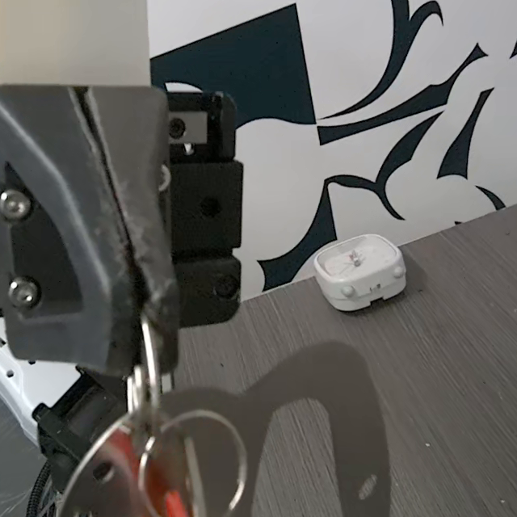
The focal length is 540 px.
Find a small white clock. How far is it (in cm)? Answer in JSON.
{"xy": [362, 271], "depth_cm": 60.6}
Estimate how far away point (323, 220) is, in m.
0.743
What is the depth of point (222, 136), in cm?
17.5
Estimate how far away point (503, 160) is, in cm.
72.7
